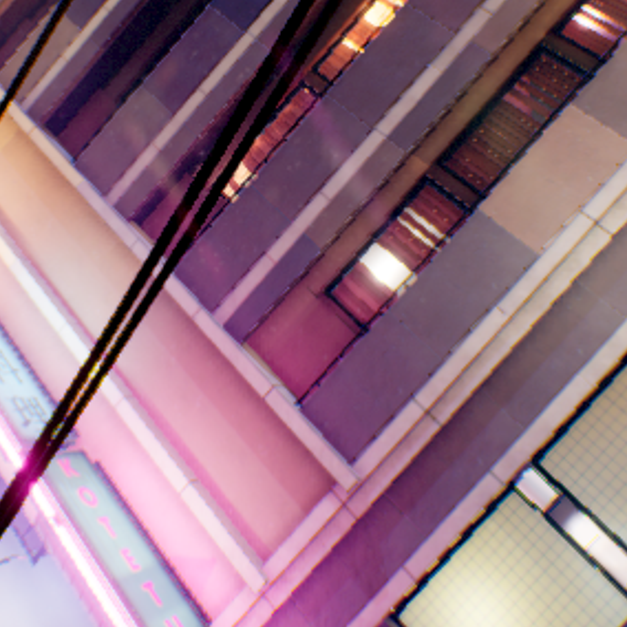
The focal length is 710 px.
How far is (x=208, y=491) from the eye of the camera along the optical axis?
37.9 feet

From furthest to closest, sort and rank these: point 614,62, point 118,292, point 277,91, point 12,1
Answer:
1. point 12,1
2. point 118,292
3. point 614,62
4. point 277,91

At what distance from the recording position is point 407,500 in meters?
10.7

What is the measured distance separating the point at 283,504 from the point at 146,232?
18.9ft

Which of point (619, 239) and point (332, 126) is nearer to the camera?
point (619, 239)

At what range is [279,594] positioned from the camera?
36.1ft

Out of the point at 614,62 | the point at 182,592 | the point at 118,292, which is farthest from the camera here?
the point at 118,292

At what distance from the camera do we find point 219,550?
11407 mm

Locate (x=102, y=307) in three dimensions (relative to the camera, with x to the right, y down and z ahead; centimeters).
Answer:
(-378, -15, 1250)

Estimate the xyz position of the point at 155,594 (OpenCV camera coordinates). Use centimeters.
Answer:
(-224, 376, 1054)

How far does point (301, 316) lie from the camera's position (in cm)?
1258

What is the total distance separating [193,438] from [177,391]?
77cm

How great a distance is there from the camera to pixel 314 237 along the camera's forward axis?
11.3m

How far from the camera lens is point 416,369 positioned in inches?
418

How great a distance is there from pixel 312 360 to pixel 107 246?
4213 mm

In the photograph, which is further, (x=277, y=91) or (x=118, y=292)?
(x=118, y=292)

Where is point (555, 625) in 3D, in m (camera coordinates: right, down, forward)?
(4.93, 6.27, 17.01)

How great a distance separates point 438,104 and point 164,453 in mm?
6925

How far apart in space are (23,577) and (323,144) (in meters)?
12.8

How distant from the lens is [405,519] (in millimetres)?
10689

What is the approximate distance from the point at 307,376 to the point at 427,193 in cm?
378

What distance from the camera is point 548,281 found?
10266 millimetres

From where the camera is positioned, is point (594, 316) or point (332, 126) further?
point (332, 126)
